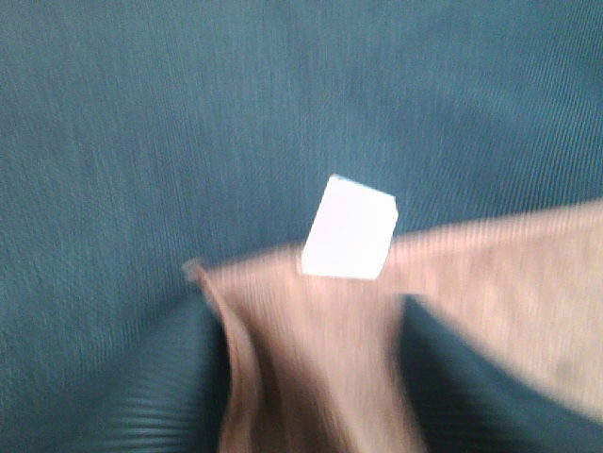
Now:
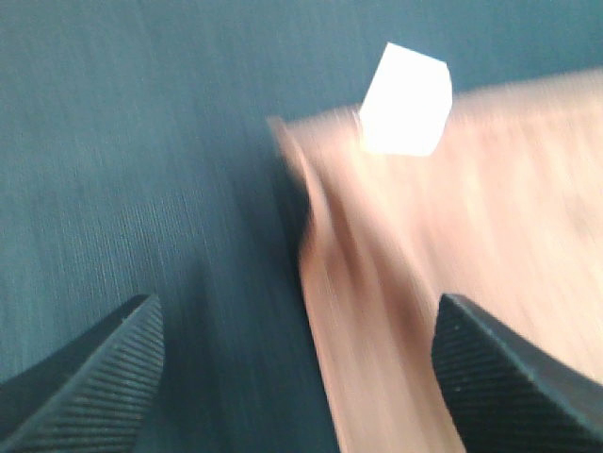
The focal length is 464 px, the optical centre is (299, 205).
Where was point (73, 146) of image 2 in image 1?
out of view
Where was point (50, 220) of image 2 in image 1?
out of view
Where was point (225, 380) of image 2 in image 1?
out of view
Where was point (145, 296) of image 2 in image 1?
on the gripper
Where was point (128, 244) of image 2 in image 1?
out of view
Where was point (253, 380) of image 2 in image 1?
out of view
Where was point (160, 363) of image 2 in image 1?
on the gripper
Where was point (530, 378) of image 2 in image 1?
on the gripper
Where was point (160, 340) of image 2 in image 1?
on the gripper
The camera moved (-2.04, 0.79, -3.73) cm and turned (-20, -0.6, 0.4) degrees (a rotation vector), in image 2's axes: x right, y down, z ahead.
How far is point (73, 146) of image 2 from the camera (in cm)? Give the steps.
Same point in image 1: out of view, so can't triangulate
Estimated depth: about 20.6 cm
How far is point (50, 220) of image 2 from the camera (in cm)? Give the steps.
Same point in image 1: out of view, so can't triangulate
Estimated depth: about 19.7 cm
